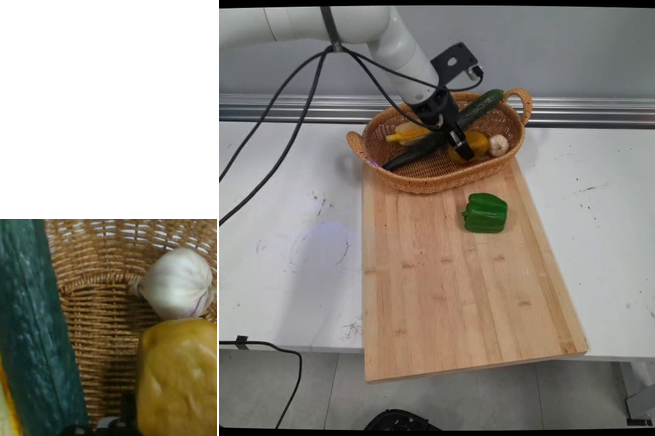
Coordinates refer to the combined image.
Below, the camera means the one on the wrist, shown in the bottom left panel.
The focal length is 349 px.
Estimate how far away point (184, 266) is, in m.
0.22
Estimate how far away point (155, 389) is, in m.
0.16
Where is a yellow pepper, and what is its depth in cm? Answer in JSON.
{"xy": [185, 387], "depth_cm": 15.5}
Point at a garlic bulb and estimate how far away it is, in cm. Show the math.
Pixel: (178, 282)
Opposite edges: (158, 315), (209, 268)
Apparent span = sqrt((209 - 158)^2 + (315 - 268)^2) = 69 px
Actual span ≈ 4.3 cm
Depth = focal length * actual span / apparent span = 349 * 4.3 / 69 = 21.7 cm
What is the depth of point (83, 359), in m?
0.25
